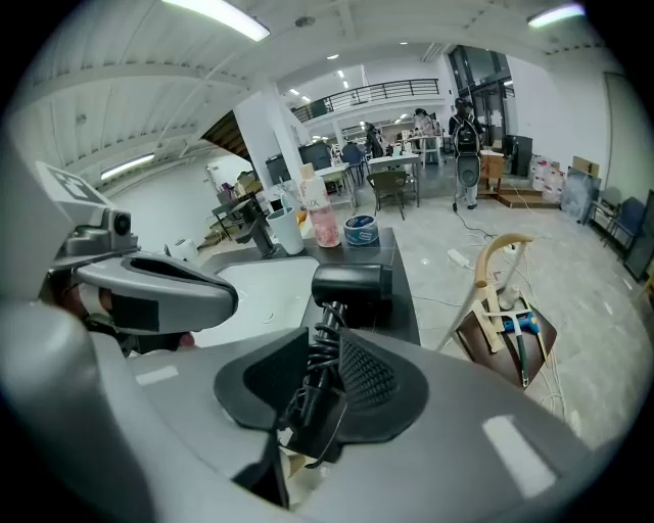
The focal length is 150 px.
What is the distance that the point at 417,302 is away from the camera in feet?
3.28

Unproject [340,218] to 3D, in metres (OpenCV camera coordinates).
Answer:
(0.236, -0.609, 2.412)

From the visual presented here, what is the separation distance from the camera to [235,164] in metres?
4.17

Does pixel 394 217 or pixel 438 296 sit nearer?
pixel 438 296

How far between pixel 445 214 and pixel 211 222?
5767 mm

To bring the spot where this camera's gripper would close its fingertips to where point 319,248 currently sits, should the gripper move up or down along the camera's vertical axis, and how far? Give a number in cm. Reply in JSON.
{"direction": "up", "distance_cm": 7.4}

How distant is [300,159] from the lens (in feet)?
8.05

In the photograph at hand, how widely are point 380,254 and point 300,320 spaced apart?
221mm

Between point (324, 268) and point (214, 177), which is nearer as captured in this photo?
point (324, 268)

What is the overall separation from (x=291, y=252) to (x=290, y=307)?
0.604 ft

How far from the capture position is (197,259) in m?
3.38

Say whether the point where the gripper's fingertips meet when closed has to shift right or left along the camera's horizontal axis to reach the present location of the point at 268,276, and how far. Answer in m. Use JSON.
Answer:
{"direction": "left", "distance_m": 0.161}

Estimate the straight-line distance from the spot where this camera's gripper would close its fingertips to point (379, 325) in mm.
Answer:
150

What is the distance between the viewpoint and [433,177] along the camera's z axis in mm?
2647

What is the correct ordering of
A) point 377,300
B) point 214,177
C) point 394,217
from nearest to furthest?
1. point 377,300
2. point 394,217
3. point 214,177

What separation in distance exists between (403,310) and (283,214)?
1.255ft

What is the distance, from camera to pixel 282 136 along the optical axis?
7.090ft

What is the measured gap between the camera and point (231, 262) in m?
0.56

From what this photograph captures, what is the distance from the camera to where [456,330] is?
427 millimetres

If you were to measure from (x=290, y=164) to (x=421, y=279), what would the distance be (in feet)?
8.47

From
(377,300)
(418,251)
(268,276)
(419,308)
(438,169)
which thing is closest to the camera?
(377,300)

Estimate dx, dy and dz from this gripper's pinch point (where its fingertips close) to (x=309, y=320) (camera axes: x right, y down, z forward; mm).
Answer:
(-22, 58, 149)

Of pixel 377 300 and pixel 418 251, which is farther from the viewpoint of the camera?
pixel 418 251

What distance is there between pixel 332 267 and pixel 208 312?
0.18 metres

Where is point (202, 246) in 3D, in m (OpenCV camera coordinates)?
(-3.648, -0.282, 3.869)

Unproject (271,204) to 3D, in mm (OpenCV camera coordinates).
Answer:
(-947, -892, 2523)

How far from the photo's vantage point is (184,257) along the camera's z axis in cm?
333.0
